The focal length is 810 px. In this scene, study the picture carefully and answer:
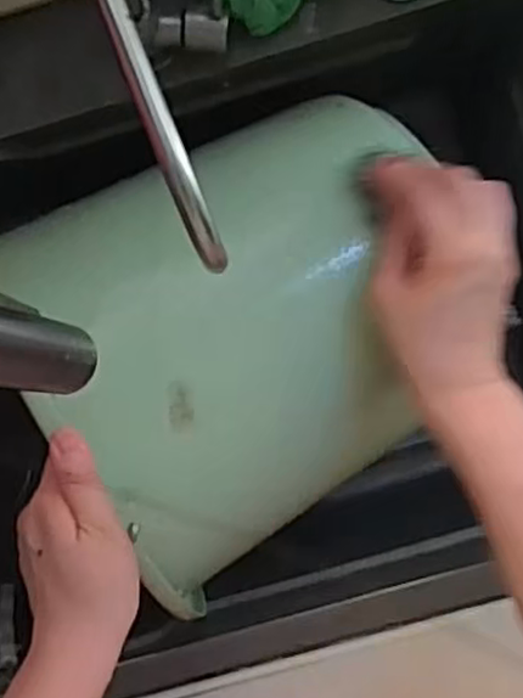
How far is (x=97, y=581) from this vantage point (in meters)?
0.412

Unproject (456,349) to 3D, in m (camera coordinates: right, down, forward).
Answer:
(0.105, 0.000, 0.436)

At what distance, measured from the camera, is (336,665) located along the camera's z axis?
53.1 centimetres

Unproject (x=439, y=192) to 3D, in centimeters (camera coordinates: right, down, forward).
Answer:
(9.8, -8.6, 44.8)

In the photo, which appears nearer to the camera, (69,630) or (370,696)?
(69,630)

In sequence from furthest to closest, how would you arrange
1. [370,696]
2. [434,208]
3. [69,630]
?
[370,696] → [434,208] → [69,630]

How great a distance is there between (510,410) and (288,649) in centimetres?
23.9

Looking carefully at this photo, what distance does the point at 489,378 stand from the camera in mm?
431

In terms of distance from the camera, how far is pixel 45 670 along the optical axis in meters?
0.398

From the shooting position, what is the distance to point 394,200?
0.462m

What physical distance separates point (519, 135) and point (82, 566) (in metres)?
0.418

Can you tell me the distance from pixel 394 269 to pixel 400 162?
67 millimetres

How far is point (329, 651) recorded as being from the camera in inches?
21.05

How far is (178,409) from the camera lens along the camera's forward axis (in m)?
0.459

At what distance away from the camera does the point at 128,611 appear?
0.424 meters

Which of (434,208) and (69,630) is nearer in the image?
(69,630)

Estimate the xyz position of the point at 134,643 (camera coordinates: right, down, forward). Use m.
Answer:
(-0.089, 0.206, 0.560)

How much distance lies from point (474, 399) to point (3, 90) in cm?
34.9

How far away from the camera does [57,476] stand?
1.380ft

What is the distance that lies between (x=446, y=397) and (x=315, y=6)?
26.6cm

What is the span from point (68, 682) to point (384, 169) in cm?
32.4

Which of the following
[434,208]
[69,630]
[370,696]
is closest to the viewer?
[69,630]

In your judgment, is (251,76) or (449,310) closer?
(449,310)
